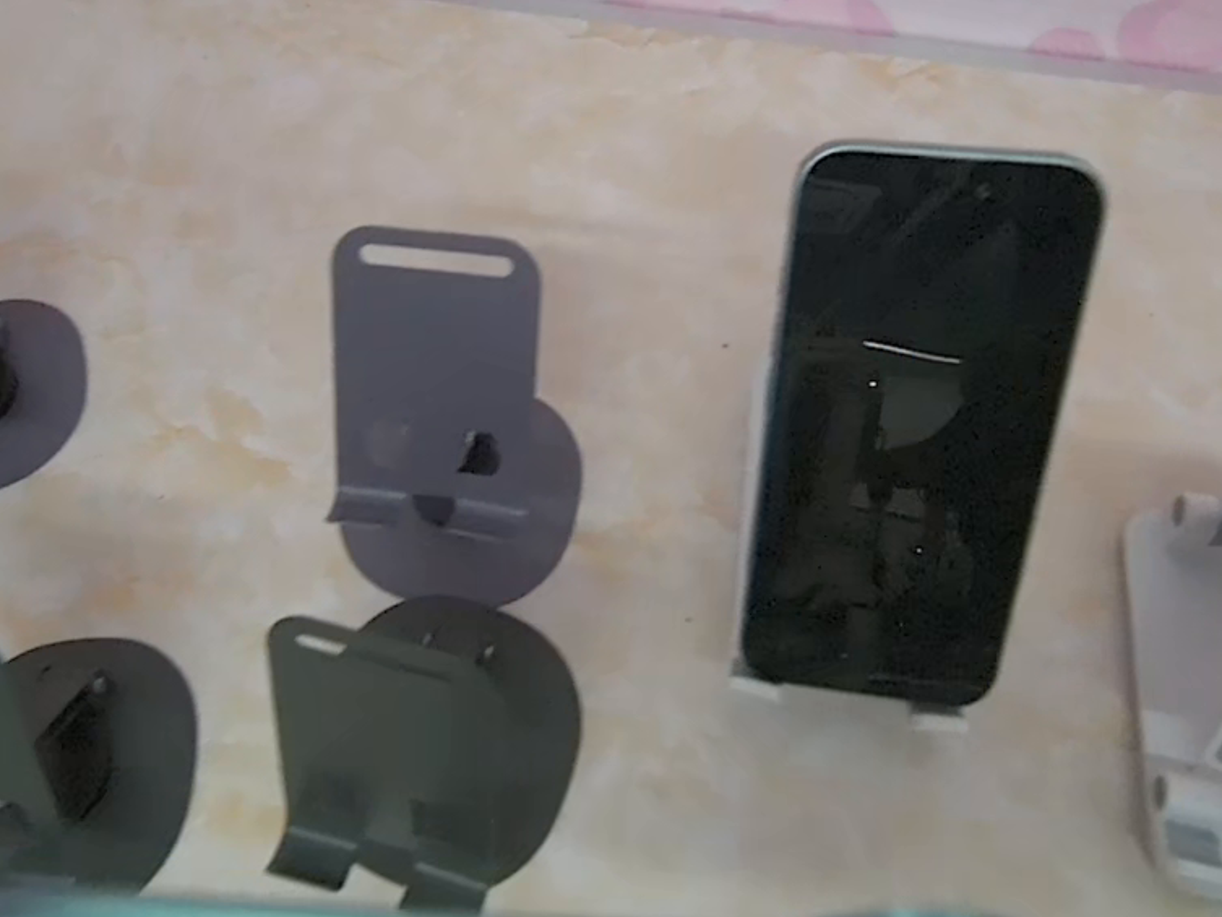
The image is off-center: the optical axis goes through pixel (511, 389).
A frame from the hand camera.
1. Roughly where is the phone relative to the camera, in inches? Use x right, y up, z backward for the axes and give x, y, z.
(4.0, 0.9, -10.4)
